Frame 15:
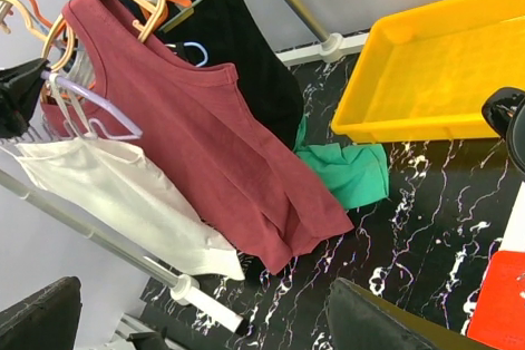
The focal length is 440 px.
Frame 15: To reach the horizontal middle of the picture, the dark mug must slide left.
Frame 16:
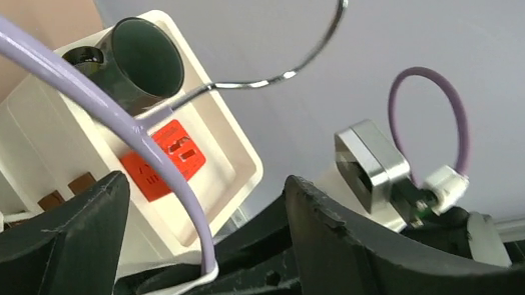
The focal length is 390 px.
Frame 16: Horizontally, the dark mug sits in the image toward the left.
